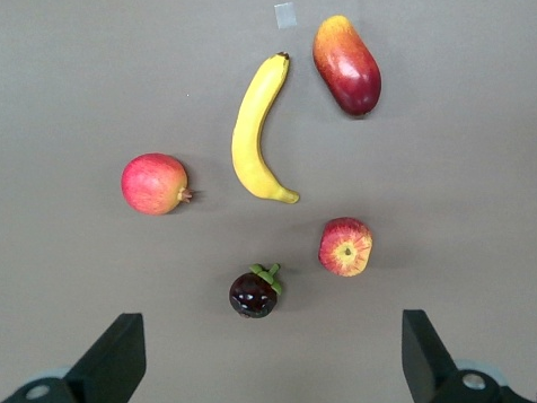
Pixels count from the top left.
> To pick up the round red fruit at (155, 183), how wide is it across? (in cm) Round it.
8 cm
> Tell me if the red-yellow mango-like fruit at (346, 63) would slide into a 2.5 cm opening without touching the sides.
No
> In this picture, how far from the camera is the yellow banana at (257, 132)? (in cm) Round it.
54 cm
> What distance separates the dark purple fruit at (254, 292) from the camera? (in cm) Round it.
54 cm
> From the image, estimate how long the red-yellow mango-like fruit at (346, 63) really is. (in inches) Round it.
5 in
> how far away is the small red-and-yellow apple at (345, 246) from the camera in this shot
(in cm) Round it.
52 cm
